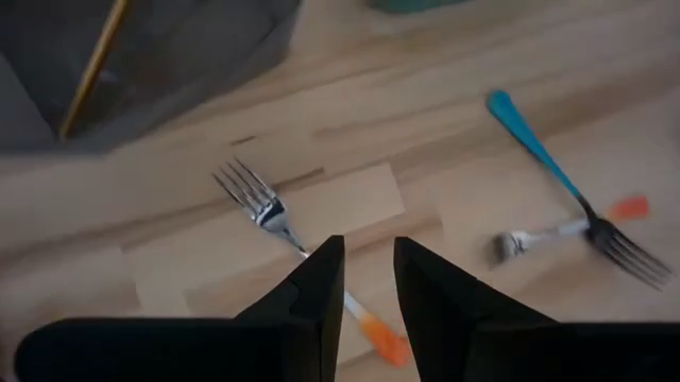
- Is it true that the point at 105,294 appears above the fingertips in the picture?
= no
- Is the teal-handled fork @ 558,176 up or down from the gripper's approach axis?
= down
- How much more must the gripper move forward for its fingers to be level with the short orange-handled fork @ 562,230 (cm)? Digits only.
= 17.5
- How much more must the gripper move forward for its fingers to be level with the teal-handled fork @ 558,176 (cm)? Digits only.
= 18.6
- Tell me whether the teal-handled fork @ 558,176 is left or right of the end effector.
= right
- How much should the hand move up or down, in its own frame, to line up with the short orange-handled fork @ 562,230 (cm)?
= down by 7.7
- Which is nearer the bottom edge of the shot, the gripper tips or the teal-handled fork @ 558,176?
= the gripper tips
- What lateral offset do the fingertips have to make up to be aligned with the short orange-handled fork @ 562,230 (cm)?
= right by 18.2
